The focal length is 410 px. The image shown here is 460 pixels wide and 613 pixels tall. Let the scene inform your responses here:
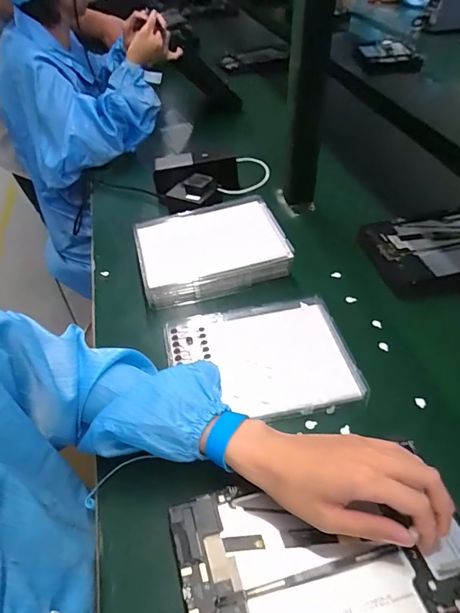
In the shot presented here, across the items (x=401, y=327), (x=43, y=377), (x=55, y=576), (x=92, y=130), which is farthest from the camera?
(x=92, y=130)

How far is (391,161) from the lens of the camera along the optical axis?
942 millimetres

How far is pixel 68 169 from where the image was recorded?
88.7cm

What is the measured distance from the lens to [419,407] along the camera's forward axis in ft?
1.494

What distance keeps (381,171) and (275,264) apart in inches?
18.33

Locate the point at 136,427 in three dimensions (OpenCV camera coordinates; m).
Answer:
(-0.082, 0.107, 0.345)

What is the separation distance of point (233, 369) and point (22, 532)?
11.26 inches

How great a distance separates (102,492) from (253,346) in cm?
24.3

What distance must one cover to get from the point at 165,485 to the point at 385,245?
0.465m

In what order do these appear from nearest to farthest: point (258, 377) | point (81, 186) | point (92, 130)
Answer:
point (258, 377) < point (92, 130) < point (81, 186)

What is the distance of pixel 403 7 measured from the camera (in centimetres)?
184.3

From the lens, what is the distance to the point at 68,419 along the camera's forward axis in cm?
37.8

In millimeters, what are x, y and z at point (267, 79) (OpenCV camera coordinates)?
(103, -643, 1310)

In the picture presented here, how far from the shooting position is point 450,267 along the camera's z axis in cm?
60.4

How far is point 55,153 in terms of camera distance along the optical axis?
0.881m

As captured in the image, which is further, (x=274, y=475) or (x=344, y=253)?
(x=344, y=253)

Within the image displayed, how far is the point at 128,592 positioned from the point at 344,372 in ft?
1.028

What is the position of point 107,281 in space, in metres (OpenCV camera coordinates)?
(-0.196, -0.035, 0.655)

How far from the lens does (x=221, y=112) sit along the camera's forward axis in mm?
1160

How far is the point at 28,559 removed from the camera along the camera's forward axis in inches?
9.93

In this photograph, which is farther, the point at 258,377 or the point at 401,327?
the point at 401,327

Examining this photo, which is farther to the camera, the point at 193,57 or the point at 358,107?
the point at 358,107

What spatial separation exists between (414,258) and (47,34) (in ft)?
2.953
